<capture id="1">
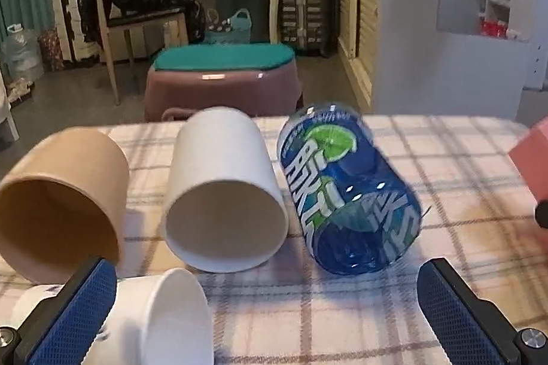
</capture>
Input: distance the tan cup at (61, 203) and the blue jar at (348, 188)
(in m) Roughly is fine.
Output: Around 0.22 m, point to point.
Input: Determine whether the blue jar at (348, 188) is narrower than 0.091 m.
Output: Yes
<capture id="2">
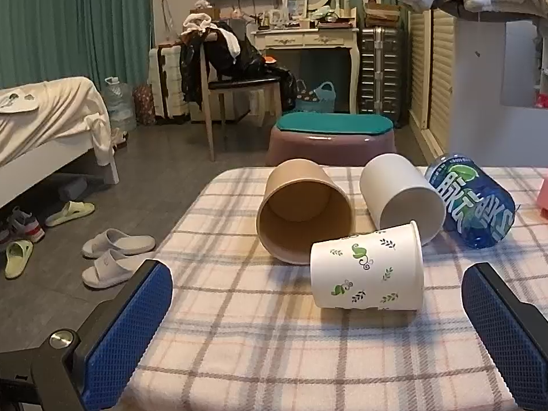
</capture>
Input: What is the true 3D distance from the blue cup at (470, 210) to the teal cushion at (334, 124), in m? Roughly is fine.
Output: They're about 0.64 m apart.
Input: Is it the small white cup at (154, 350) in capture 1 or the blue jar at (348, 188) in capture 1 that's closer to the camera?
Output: It looks like the small white cup is nearer.
